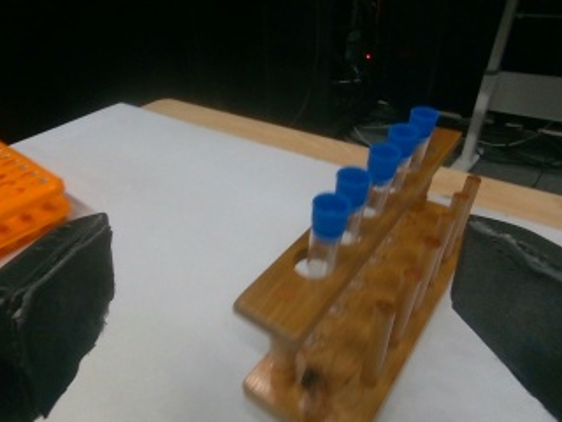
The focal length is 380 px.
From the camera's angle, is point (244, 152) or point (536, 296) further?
point (244, 152)

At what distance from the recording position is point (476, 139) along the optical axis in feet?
5.290

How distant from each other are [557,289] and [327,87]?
164.9 cm

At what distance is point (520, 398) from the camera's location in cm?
22.5

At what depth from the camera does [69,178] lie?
441 mm

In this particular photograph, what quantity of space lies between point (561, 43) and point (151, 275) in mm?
1862

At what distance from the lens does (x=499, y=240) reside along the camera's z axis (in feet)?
0.269

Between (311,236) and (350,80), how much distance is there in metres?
1.833

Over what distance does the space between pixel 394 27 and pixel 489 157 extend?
2.442 feet

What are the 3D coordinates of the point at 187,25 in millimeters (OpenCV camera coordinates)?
(-394, -775, 1557)

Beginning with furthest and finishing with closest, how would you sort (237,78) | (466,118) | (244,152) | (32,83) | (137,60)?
(466,118) > (237,78) > (137,60) > (32,83) > (244,152)

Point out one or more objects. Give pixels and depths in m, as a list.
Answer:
- tubes [355,189]: 0.181 m
- wooden rack [285,298]: 0.176 m

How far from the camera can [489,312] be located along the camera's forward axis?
0.277 feet

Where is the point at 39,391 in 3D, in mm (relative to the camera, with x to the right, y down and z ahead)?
(-42, 31, 61)

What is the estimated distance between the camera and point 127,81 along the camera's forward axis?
4.397 ft

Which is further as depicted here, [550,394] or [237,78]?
[237,78]

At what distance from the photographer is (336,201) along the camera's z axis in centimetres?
17.3

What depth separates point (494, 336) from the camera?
83mm
